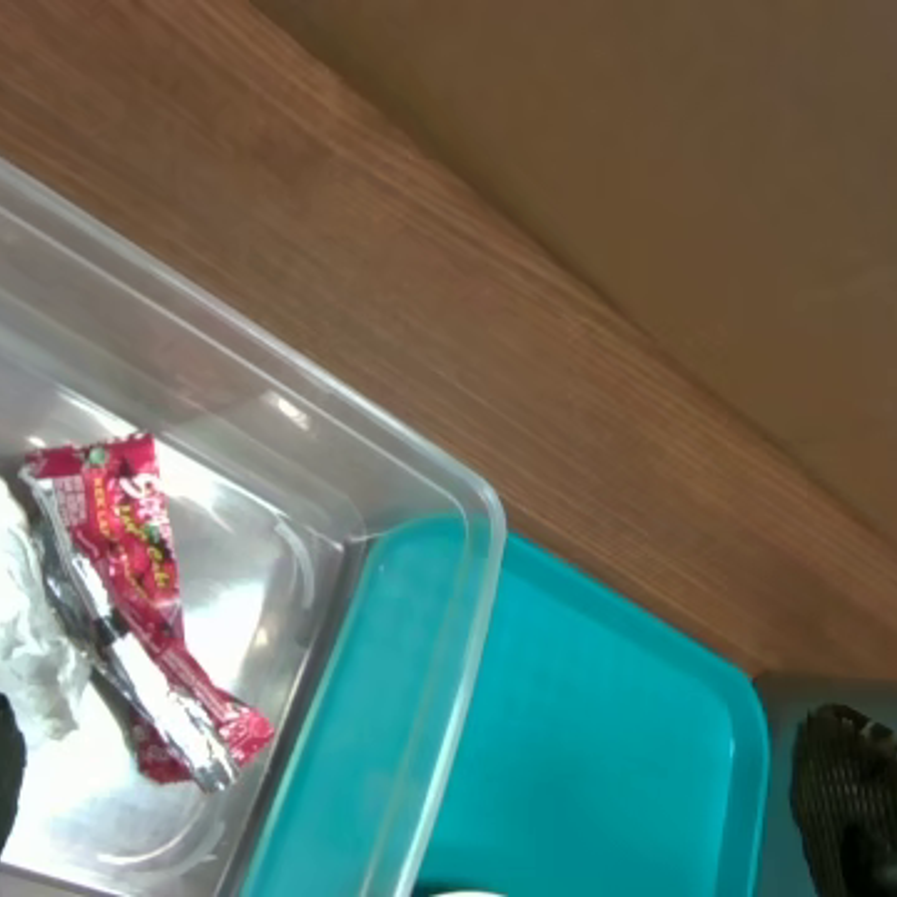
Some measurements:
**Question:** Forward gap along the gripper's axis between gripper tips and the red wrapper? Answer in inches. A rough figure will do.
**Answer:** around 7 inches

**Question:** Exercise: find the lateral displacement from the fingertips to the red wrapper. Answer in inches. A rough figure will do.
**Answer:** 4 inches left

